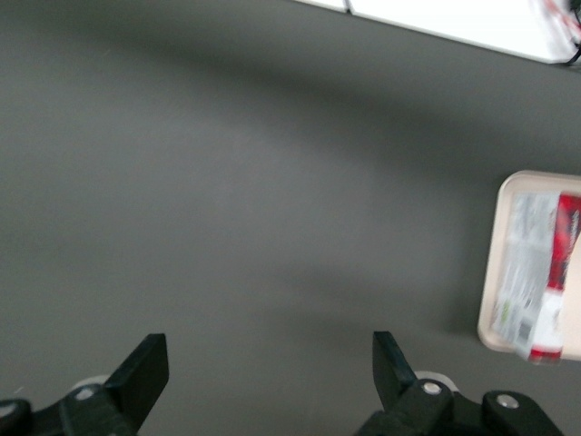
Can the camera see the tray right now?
yes
